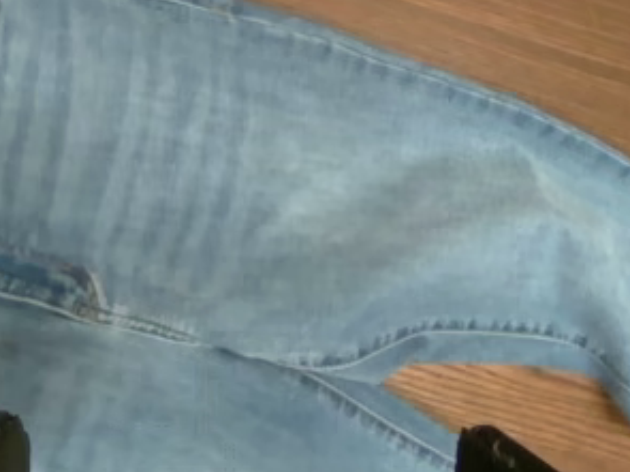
Depth of the spot at 210,329 from the viewer?
approximately 42.5 centimetres
What is the depth separation between the spot at 56,163 and the spot at 564,236, the farther of the two?
approximately 9.3 centimetres
In this photo, does the spot at 317,129 lie less than 80 centimetres from the point the shot was taken from? (Y/N)
Y
Where along the depth axis is the spot at 434,208, counting from the camera?
approximately 47.0 centimetres
What's the camera depth reading for the spot at 150,419?
approximately 41.3 centimetres
Range to the spot at 191,272?
approximately 42.3 centimetres
